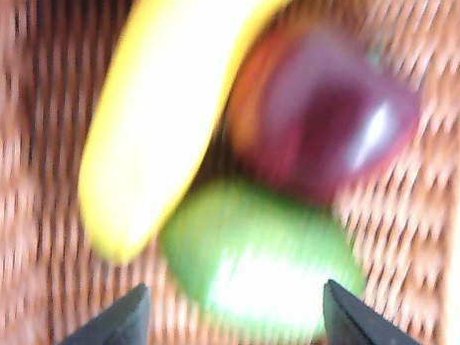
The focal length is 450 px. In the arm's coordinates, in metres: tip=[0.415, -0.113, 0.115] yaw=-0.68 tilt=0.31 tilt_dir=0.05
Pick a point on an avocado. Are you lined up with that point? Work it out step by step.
Avocado: at (261, 261)
Going straight down, the gripper lands at: (215, 254)
Offset right in the image ~ 0.017 m
Offset up in the image ~ -0.003 m
Image right, in the arm's axes = (cos(yaw), sin(yaw)) = (cos(-0.68), sin(-0.68)) = (0.778, -0.629)
Image up, in the arm's axes = (-sin(yaw), cos(yaw)) = (0.629, 0.778)
Move = offset right * image right + offset up * image up = 0.017 * (0.778, -0.629) + (-0.003) * (0.629, 0.778) = (0.011, -0.013) m
Goal = tip + move = (0.415, -0.113) + (0.011, -0.013) = (0.426, -0.126) m
Length of the move = sqrt(0.011**2 + (-0.013)**2) = 0.017 m
Lined up (within 0.02 m)? 0.017 < 0.02, so yes
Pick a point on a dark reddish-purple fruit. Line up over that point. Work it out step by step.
Dark reddish-purple fruit: at (330, 111)
Going straight down, the gripper lands at: (215, 254)
Offset right in the image ~ 0.034 m
Offset up in the image ~ 0.049 m
Image right, in the arm's axes = (cos(yaw), sin(yaw)) = (cos(-0.68), sin(-0.68)) = (0.778, -0.629)
Image up, in the arm's axes = (-sin(yaw), cos(yaw)) = (0.629, 0.778)
Move = offset right * image right + offset up * image up = 0.034 * (0.778, -0.629) + 0.049 * (0.629, 0.778) = (0.057, 0.017) m
Goal = tip + move = (0.415, -0.113) + (0.057, 0.017) = (0.472, -0.096) m
Length of the move = sqrt(0.057**2 + 0.017**2) = 0.059 m
Lined up before moving (within 0.02 m)? 0.059 >= 0.02, so no
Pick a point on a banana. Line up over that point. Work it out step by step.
Banana: at (169, 76)
Going straight down, the gripper lands at: (215, 254)
Offset right in the image ~ -0.014 m
Offset up in the image ~ 0.061 m
Image right, in the arm's axes = (cos(yaw), sin(yaw)) = (cos(-0.68), sin(-0.68)) = (0.778, -0.629)
Image up, in the arm's axes = (-sin(yaw), cos(yaw)) = (0.629, 0.778)
Move = offset right * image right + offset up * image up = -0.014 * (0.778, -0.629) + 0.061 * (0.629, 0.778) = (0.027, 0.056) m
Goal = tip + move = (0.415, -0.113) + (0.027, 0.056) = (0.442, -0.057) m
Length of the move = sqrt(0.027**2 + 0.056**2) = 0.062 m
Lined up before moving (within 0.02 m)? 0.062 >= 0.02, so no
